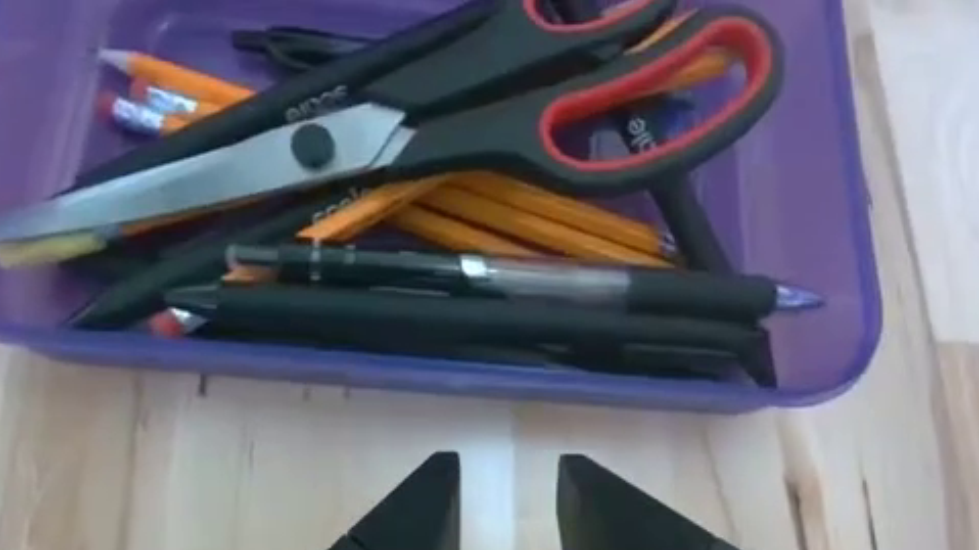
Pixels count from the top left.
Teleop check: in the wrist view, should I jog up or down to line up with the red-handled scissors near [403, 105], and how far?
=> Should be 2.3 inches up.
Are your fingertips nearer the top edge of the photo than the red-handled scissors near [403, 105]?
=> No.
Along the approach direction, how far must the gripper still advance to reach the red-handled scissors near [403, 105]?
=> About 3.0 inches, forward only.
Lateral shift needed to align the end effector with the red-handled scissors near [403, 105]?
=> Estimate: 0.9 inches to the left.
